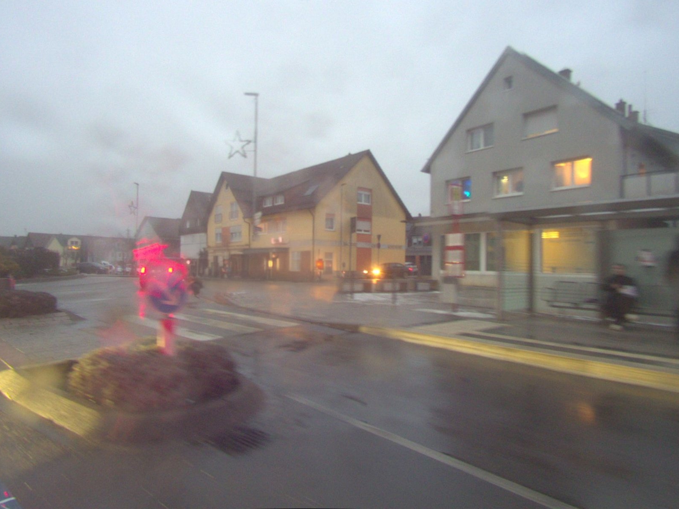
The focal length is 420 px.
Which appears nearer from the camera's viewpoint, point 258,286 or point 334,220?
point 258,286

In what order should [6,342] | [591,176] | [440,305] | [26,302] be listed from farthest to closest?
1. [591,176]
2. [440,305]
3. [26,302]
4. [6,342]

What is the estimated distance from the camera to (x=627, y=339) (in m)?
6.93

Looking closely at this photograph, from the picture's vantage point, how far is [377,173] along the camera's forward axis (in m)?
42.6

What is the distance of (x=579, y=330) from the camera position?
25.1 ft

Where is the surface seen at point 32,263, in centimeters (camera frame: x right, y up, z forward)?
(-1575, -46, 2064)

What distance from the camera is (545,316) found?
9699 millimetres

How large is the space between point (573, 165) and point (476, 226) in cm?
560

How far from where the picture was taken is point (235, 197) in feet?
162

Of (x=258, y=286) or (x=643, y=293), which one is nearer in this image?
(x=643, y=293)

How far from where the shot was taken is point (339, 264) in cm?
3920

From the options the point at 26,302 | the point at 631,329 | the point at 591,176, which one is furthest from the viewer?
the point at 591,176

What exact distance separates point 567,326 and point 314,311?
5.53m

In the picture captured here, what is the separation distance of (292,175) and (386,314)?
4135cm

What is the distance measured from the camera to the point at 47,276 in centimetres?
2040

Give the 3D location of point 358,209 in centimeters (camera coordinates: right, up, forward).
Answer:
(176, 421, 4092)

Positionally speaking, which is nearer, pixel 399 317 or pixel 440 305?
pixel 399 317

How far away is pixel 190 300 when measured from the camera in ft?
14.3

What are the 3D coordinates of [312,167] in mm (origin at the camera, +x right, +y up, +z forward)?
(-3068, 9486, 47155)

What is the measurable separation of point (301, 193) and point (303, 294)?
27.7m

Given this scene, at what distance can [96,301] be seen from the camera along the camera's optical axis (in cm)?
1256

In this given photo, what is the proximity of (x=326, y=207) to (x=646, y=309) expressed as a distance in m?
31.1

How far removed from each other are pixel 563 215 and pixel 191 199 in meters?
59.0
